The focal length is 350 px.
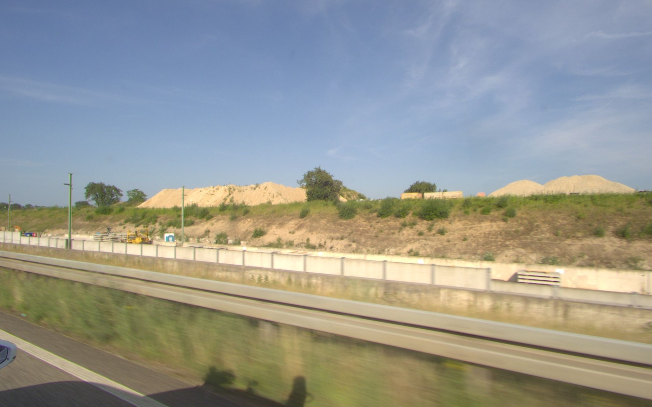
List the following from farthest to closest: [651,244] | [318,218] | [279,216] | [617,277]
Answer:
1. [279,216]
2. [318,218]
3. [651,244]
4. [617,277]

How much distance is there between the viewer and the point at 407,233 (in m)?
43.2

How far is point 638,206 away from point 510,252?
50.1 ft

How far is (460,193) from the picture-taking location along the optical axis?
51.9 meters

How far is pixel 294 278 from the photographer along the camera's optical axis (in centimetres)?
2084

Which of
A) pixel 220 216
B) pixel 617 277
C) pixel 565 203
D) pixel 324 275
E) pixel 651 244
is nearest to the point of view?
pixel 324 275

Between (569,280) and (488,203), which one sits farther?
(488,203)

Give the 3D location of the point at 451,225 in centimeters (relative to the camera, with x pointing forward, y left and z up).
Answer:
(4248, -1529, -253)

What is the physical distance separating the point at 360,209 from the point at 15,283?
47.8m

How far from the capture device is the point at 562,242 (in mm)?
34319

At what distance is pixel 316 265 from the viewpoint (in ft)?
66.5

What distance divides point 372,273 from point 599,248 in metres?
26.6

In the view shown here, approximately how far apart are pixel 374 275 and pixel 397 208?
3027cm

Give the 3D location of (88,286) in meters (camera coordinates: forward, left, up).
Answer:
(5.75, 3.98, -1.34)

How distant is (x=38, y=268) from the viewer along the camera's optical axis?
239 inches

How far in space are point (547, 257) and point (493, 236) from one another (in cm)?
688

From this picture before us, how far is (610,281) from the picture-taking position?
2328cm

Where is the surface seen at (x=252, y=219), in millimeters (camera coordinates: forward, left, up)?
(62072, 13143, -2725)

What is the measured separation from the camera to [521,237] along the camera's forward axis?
36793 mm

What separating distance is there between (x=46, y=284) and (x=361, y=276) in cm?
1483

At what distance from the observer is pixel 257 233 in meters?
55.4

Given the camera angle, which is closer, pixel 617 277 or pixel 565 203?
pixel 617 277

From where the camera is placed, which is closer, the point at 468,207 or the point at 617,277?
the point at 617,277
